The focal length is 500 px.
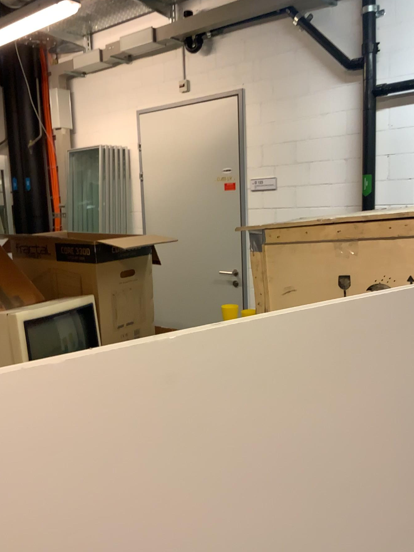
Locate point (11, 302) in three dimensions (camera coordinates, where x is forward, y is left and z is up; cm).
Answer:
(192, 75, -10)

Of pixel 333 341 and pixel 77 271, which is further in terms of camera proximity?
pixel 77 271

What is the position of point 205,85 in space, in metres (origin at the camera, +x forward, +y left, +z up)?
(3.75, 0.01, 1.45)

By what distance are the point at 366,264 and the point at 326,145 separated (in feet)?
6.20

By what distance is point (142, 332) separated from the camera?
6.91 feet

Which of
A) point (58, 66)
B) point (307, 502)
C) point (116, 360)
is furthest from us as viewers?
point (58, 66)

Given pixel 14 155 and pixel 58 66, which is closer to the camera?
pixel 14 155

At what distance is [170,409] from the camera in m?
0.73

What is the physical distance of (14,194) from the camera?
4420mm

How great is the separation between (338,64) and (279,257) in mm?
1967

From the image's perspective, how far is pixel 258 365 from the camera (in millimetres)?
813

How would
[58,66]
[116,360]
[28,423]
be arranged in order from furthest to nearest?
[58,66] > [116,360] > [28,423]

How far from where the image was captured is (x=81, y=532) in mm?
669

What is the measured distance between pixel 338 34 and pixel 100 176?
2.30 meters

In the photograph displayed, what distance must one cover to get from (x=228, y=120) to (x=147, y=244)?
1.82m

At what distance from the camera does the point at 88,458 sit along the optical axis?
672mm

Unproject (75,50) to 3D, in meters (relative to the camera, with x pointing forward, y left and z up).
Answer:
(4.44, 1.19, 2.03)

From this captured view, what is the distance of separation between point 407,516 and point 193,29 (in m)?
3.32

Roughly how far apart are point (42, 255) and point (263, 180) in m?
1.90

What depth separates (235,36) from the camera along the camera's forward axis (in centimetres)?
350

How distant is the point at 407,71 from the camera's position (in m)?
2.82

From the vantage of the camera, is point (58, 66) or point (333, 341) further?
point (58, 66)

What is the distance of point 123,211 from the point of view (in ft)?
14.3
